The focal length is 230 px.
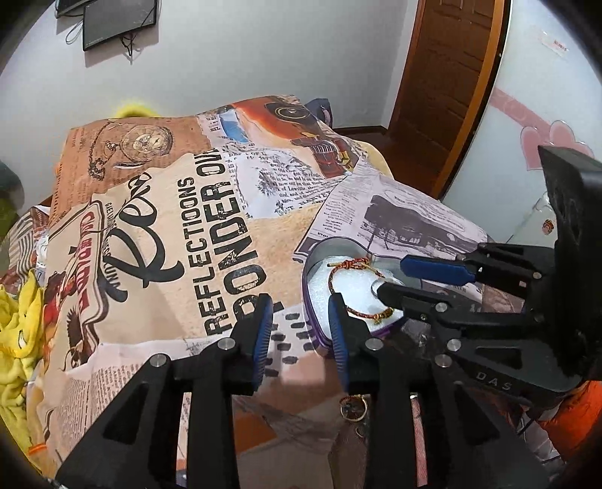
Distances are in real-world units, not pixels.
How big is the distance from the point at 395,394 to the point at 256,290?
168mm

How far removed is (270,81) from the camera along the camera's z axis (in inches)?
46.62

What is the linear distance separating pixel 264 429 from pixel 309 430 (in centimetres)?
3.0

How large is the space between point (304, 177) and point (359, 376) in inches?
12.31

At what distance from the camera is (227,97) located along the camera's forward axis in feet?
3.69

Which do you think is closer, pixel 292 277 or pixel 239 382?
pixel 239 382

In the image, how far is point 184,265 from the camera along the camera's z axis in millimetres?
210

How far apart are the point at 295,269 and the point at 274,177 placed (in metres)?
0.15

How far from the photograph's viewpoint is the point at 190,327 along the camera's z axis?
0.552 feet

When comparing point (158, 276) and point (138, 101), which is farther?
point (138, 101)

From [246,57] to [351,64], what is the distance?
82.7cm

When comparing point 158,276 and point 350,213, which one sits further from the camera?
point 350,213

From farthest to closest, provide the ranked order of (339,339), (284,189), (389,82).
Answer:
(389,82)
(284,189)
(339,339)

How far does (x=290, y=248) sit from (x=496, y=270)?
0.626 feet

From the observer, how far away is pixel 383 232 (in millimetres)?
260

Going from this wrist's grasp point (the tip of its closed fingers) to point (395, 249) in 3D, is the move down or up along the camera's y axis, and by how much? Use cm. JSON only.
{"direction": "up", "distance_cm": 2.7}

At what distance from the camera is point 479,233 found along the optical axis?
0.27m

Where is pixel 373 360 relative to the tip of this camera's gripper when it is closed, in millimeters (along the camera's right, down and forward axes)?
(24, 5, -63)

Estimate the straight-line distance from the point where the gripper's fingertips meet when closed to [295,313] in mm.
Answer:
66

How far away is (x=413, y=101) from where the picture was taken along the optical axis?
5.091 feet

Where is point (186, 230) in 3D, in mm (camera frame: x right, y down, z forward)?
(-130, -13, 236)

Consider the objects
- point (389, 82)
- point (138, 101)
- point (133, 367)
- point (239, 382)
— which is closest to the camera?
point (239, 382)

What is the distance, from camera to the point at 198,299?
0.19 m

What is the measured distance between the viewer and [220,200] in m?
0.27

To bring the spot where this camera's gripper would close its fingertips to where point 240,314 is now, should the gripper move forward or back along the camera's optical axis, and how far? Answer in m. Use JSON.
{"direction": "forward", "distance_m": 0.055}

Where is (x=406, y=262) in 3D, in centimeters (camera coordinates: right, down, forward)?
(7.9, 1.5, 16.1)

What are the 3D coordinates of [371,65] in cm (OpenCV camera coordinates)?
(56.3, -143.3, 140.3)
